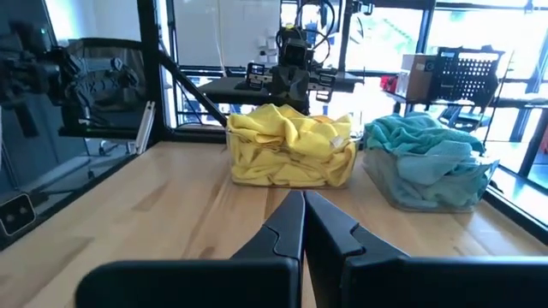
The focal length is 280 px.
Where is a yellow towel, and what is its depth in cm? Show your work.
Pixel: (292, 148)
Endpoints: (228, 143), (354, 148)
Size in the image = √((354 − 228)² + (148 − 143)²) = 126 px
Actual size ≈ 23.6 cm
Distance = focal length × actual size / size in the image = 280 × 23.6 / 126 = 52.4 cm
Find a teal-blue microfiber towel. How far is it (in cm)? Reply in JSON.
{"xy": [409, 133], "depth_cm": 52.9}
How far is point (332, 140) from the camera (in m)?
0.501
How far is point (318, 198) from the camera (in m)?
0.096
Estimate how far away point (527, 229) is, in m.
0.427
